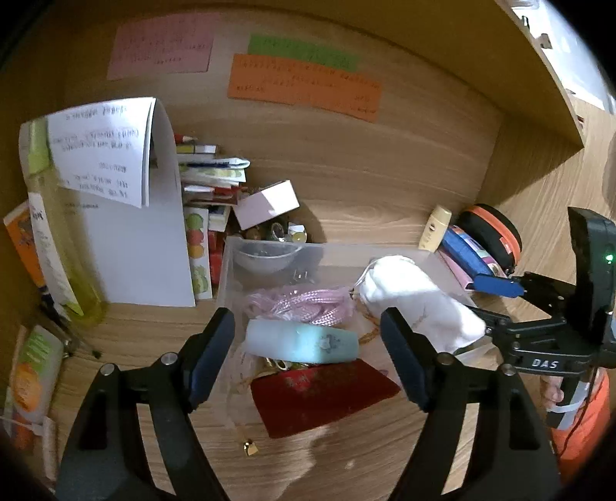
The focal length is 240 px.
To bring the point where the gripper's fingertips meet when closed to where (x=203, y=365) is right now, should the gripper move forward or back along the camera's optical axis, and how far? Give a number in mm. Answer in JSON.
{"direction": "back", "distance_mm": 55}

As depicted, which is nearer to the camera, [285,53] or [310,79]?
[285,53]

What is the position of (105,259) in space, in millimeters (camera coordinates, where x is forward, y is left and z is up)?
(180, 212, -10)

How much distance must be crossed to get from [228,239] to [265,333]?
123mm

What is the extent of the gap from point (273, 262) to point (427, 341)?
19.6 cm

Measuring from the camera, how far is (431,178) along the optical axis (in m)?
0.382

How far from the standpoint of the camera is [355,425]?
0.530 feet

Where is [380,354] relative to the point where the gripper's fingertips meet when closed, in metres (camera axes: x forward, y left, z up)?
(0.027, -0.054, -0.043)

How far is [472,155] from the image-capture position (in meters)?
0.369

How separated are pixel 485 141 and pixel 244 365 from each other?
21.95 inches

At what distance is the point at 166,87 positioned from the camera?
20.2 centimetres

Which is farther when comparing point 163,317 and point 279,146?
point 279,146

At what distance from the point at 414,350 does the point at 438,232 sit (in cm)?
37.9

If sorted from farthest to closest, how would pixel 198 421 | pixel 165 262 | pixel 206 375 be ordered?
pixel 165 262, pixel 198 421, pixel 206 375

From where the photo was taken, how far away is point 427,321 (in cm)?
15.0

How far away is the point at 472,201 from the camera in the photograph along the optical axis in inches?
17.22

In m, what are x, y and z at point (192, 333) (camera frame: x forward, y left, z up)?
(0.212, 0.119, -0.086)

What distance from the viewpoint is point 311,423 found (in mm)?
91

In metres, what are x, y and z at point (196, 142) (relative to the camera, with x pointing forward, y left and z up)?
(0.239, 0.132, 0.127)

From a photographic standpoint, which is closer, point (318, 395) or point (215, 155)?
point (318, 395)

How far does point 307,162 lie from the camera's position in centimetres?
31.7

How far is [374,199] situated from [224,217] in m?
0.255

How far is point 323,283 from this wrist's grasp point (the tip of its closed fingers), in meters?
0.166

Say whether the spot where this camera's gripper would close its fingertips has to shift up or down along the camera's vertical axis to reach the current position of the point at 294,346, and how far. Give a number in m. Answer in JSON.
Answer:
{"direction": "down", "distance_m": 0.021}

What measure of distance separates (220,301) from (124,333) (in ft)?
0.469

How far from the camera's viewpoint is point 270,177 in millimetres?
315

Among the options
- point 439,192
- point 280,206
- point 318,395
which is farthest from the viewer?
point 439,192
